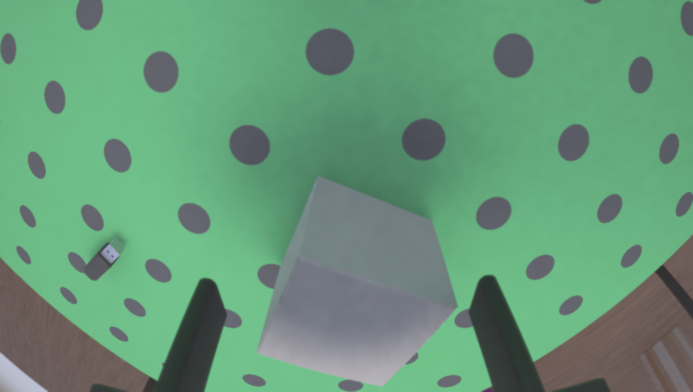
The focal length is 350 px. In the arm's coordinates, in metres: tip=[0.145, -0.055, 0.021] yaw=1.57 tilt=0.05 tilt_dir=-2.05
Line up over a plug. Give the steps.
Plug: pixel (103, 260)
Where the gripper would land: (347, 296)
Offset right in the picture ≈ -0.131 m
Offset up in the picture ≈ -0.029 m (measured parallel to the ground, though from here the point appears above the landing spot)
Picture right, in the arm's axes = (cos(yaw), sin(yaw)) = (cos(1.57), sin(1.57)) = (0.001, 1.000)
Picture up, in the arm's axes = (-sin(yaw), cos(yaw)) = (-1.000, 0.001)
Move = offset right × picture right + offset up × picture up = -0.131 × (0.001, 1.000) + (-0.029) × (-1.000, 0.001) = (0.029, -0.131) m
New position = tip + move = (0.145, -0.055) + (0.029, -0.131) = (0.174, -0.186) m
Distance to move = √(0.029² + (-0.131)²) = 0.134 m
Already lined up (within 0.02 m)? 0.134 ≥ 0.02, so no
